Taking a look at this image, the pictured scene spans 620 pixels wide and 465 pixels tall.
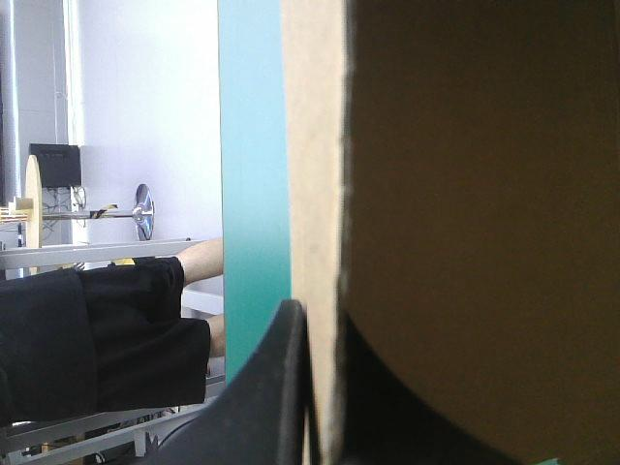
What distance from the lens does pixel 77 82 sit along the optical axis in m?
4.09

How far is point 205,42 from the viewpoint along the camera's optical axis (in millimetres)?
2356

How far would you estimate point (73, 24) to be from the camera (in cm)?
407.6

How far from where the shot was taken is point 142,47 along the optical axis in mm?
3024

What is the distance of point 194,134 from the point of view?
247.3cm

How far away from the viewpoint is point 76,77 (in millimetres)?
4082

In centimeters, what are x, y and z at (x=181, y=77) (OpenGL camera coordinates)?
(-66.6, 70.7, -258.0)

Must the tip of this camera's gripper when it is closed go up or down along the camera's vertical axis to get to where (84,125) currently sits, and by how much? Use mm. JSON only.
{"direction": "up", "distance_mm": 742}

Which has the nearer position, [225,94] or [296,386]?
[296,386]

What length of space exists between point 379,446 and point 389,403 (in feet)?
0.04

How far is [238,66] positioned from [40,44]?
13.656ft

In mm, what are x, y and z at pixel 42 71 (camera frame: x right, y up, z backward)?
(-2145, 1120, -3937)

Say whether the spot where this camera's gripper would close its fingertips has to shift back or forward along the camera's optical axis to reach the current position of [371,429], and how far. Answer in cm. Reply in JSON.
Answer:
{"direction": "back", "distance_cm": 5.5}

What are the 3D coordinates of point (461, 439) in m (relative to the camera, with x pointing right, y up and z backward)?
(0.020, -0.030, -0.063)

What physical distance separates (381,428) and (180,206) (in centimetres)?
264.5

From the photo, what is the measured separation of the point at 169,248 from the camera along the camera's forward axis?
1743 millimetres

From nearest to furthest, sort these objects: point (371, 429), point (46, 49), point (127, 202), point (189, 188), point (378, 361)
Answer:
point (371, 429) → point (378, 361) → point (189, 188) → point (127, 202) → point (46, 49)

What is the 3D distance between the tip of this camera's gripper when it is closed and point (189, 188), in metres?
2.49

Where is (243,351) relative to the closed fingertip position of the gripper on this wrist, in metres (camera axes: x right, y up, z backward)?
(-0.072, -0.129, -0.420)

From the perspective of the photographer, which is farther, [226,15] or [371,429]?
[226,15]

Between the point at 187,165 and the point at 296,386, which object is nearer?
the point at 296,386

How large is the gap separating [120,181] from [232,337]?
10.197ft

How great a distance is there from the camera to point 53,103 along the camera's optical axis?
13.022ft

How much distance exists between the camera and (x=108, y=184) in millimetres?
3621

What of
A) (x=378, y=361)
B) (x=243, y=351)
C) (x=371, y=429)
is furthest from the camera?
(x=243, y=351)

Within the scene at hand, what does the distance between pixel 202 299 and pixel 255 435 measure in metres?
2.08

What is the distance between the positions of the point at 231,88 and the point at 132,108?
290.4 cm
